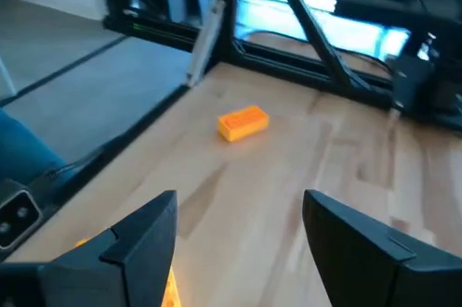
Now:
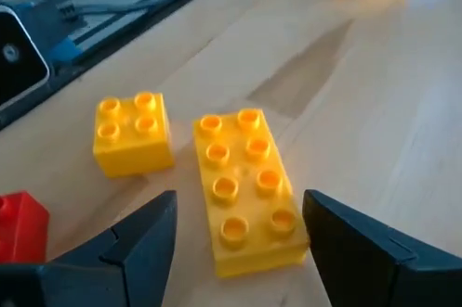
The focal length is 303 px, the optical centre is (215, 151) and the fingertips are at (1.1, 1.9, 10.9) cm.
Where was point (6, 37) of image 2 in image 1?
[21, 204]
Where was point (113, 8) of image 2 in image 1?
[76, 161]
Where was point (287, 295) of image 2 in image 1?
out of view
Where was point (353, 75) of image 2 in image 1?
[221, 207]
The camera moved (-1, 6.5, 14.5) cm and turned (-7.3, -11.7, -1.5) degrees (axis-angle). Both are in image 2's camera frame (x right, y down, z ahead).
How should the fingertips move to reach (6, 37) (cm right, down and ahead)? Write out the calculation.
Same point in image 1: (21, 204)
Lens distortion: small
Corrected for the turn = (21, 204) rotated by (7.3, 11.7, 1.5) degrees = (100, 158)
Parallax in y = 158 - 37 = 121 px
Pixels from centre = 158 - 151 = 7 px
Depth = (focal length × move down - pixels from centre × move ahead) / parallax = (303 × 6.5 - 7 × 14.5) / 121 = (1969.5 - 101.5) / 121 = 1868 / 121 = 15.4 cm
Right of the camera ≈ -10.8 cm
Down from the camera ≈ -5.9 cm
From the fingertips = (right, down, depth) - fingertips = (-10.8, -5.9, 15.4) - (1.1, 1.9, 10.9) = (-11.9, -7.8, 4.5) cm
Is that point where the fingertips would close? no
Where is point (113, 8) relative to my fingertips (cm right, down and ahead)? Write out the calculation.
Same point in image 1: (76, 161)
Lens distortion: small
Corrected for the turn = (76, 161) rotated by (7.3, 11.7, 1.5) degrees = (145, 120)
Parallax in y = 120 - 8 = 112 px
Pixels from centre = 120 - 151 = -31 px
Depth = (focal length × move down - pixels from centre × move ahead) / parallax = (303 × 6.5 - (-31) × 14.5) / 112 = (1969.5 - (-449.5)) / 112 = 2419 / 112 = 21.6 cm
Right of the camera ≈ -7.4 cm
Down from the camera ≈ -10.3 cm
From the fingertips = (right, down, depth) - fingertips = (-7.4, -10.3, 21.6) - (1.1, 1.9, 10.9) = (-8.5, -12.2, 10.7) cm
Is that point where the fingertips would close? no
